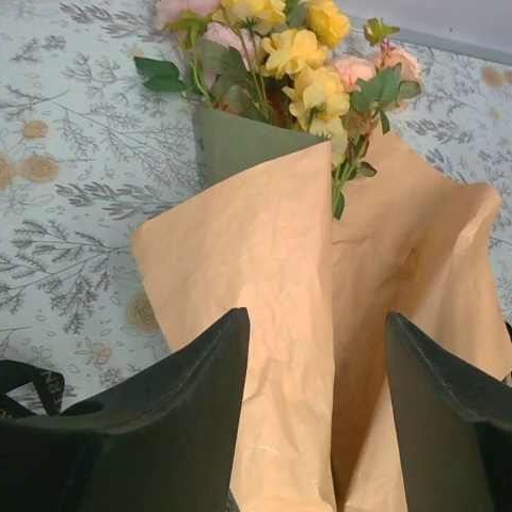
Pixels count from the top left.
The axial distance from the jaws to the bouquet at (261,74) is 0.36 metres.
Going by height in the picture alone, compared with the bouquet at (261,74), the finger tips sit lower.
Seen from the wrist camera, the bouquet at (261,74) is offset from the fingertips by 0.06 metres to the left.
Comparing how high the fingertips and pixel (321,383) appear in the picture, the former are higher.
